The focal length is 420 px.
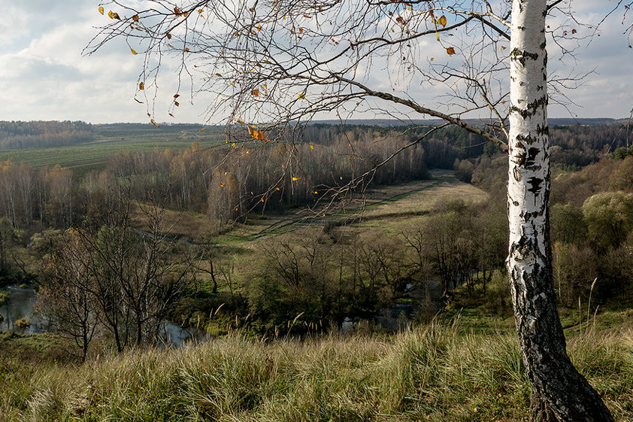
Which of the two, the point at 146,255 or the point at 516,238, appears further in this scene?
the point at 146,255

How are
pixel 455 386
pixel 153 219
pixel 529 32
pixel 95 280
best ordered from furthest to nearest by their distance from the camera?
pixel 95 280 > pixel 153 219 > pixel 455 386 > pixel 529 32

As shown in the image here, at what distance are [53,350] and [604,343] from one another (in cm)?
2316

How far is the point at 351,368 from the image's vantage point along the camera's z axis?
16.8 feet

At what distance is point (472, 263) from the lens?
36051 mm

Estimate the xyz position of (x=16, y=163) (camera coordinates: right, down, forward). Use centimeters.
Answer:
(-5242, -820, 6956)

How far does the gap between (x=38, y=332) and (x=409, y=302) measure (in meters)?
26.5

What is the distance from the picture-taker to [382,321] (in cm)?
2982

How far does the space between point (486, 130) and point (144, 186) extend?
5177 centimetres

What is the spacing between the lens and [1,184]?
50.7 metres

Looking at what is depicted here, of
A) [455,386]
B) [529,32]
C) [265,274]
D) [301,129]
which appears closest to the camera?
[529,32]

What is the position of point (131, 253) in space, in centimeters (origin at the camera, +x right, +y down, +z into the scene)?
(-790, 182, 1712)

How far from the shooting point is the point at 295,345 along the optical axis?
6.11m

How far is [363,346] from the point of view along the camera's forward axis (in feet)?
19.5

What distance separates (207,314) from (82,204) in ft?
86.5

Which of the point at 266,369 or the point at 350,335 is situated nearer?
the point at 266,369

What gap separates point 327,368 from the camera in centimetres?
503

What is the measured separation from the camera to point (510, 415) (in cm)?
398

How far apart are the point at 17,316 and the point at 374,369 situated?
107ft

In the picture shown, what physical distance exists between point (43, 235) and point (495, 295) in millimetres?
42851

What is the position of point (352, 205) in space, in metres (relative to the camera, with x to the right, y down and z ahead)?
(0.31, -0.04, 3.87)

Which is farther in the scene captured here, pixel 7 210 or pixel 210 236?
pixel 7 210

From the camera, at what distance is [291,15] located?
11.6ft
